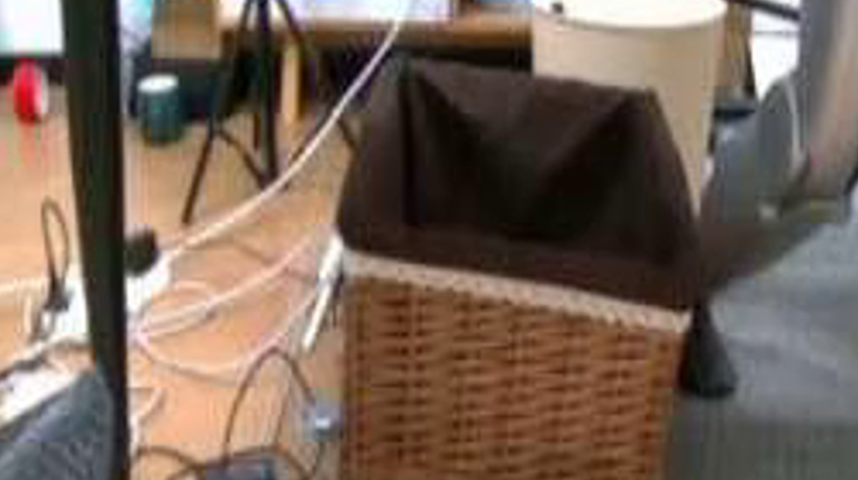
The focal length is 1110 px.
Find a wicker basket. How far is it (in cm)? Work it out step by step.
Pixel: (506, 402)
Endpoints: (348, 375), (666, 430)
Size in the image = sqrt((666 - 348)**2 + (430 - 375)**2) = 323 px
True size ~ 28.0 cm
Distance from the camera = focal length * true size / size in the image = 1110 * 28.0 / 323 = 96.2 cm
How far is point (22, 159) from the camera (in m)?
2.18
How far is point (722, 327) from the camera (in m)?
1.35
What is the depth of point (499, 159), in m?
1.28
